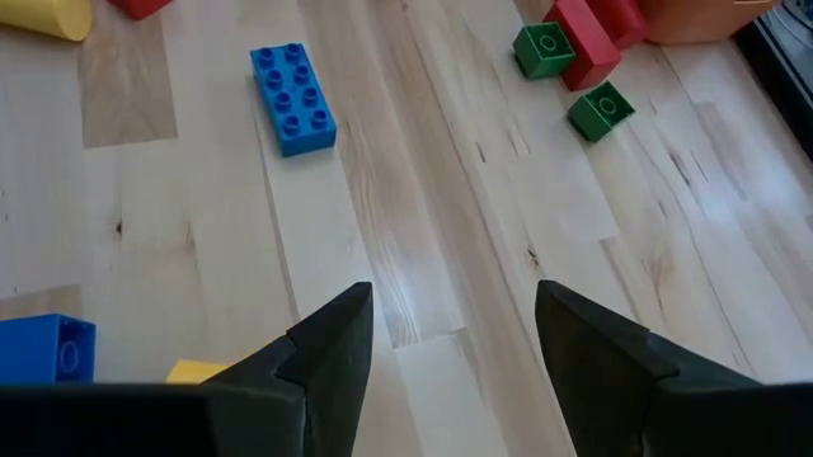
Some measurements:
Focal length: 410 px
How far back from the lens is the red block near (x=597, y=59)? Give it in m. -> ~0.295 m.
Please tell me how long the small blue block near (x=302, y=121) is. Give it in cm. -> ~6.7 cm.
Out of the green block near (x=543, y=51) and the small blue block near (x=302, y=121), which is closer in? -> The small blue block.
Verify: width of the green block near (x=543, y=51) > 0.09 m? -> Nope.
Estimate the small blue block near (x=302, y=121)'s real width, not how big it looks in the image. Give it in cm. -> ~3.3 cm.
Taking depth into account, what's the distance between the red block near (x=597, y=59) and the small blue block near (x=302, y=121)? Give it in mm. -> ~215 mm.
